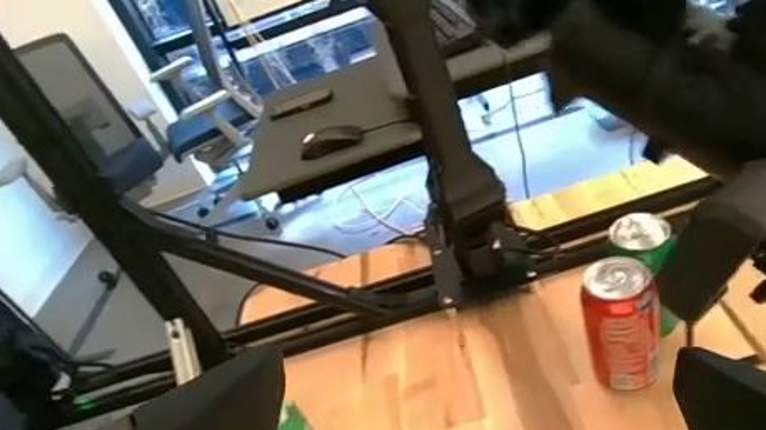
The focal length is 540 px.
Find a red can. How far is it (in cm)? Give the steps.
Pixel: (619, 295)
Edge pixels: (584, 323), (658, 323)
Size in pixels = 658 - 584 = 74 px
Real size ≈ 6.2 cm
Distance from the camera = focal length * real size / size in pixels = 540 * 6.2 / 74 = 45.2 cm
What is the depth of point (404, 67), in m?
0.515
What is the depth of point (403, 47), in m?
0.502
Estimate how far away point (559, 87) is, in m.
0.262
